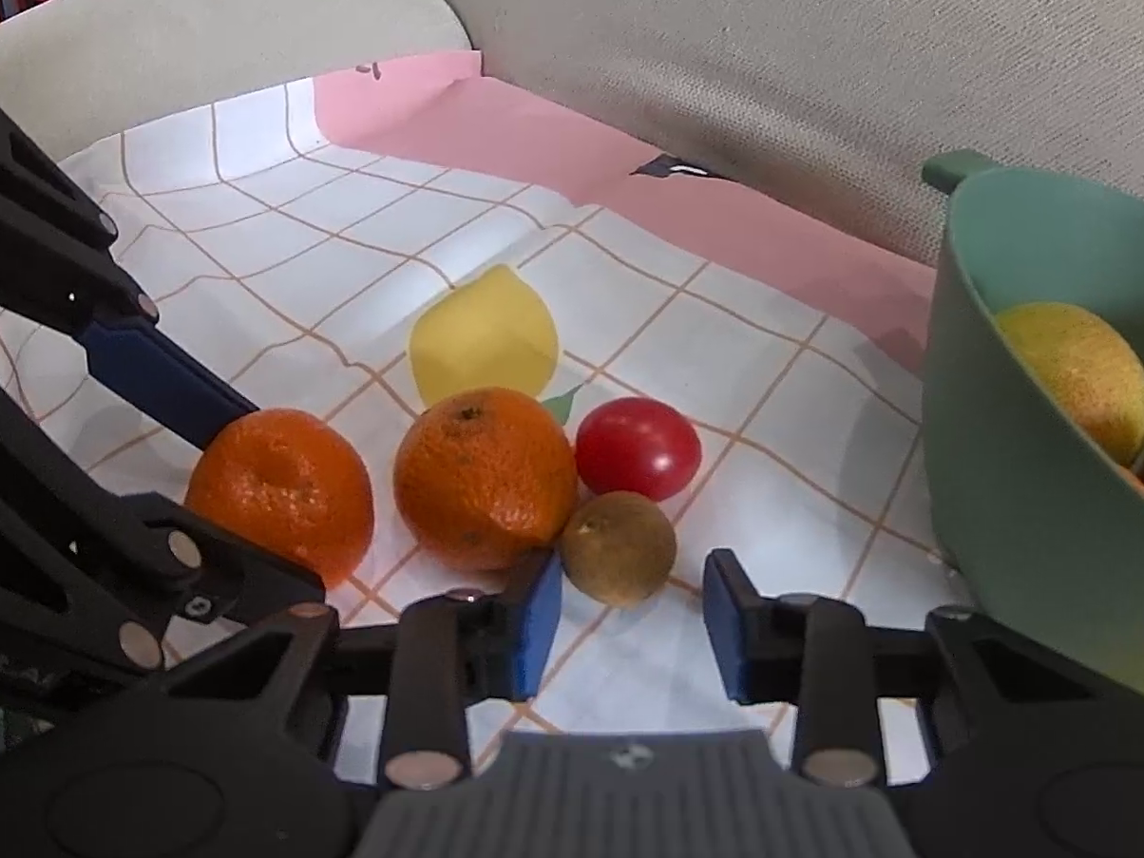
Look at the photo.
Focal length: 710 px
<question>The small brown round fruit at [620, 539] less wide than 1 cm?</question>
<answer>No.</answer>
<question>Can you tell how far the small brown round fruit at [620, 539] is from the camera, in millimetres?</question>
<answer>About 146 mm.</answer>
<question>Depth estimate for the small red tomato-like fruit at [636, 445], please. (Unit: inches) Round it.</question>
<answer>About 7 in.</answer>
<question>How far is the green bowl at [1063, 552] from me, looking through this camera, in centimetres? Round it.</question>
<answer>About 12 cm.</answer>
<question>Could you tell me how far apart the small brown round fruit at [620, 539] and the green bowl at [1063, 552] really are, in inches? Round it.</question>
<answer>About 4 in.</answer>
